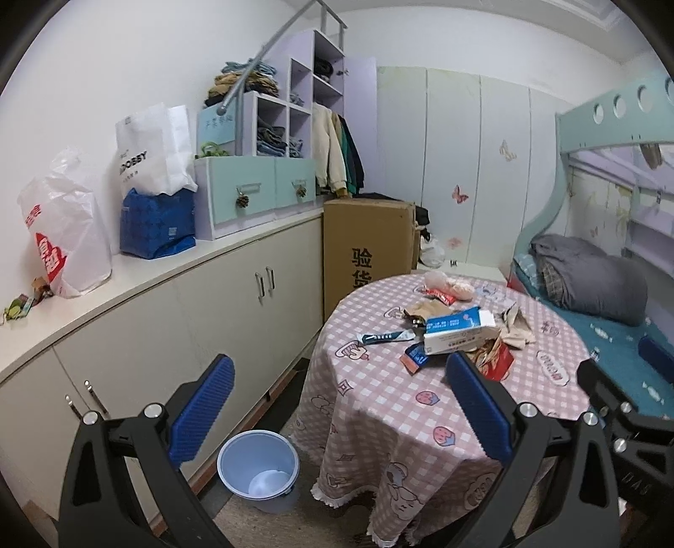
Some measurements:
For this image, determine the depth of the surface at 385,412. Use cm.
29 centimetres

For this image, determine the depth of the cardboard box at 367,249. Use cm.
129 centimetres

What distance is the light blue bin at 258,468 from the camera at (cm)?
72 centimetres

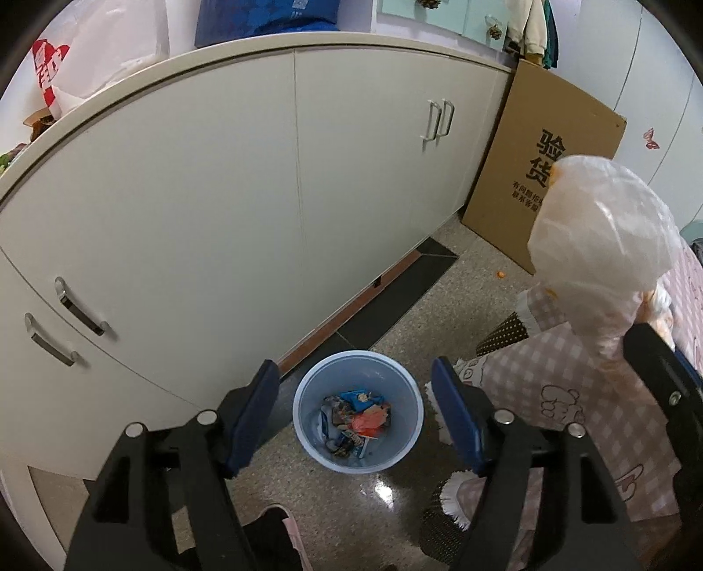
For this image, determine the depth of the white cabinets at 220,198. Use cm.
28 centimetres

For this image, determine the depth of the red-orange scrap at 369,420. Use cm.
60 centimetres

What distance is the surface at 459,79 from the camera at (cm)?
45 centimetres

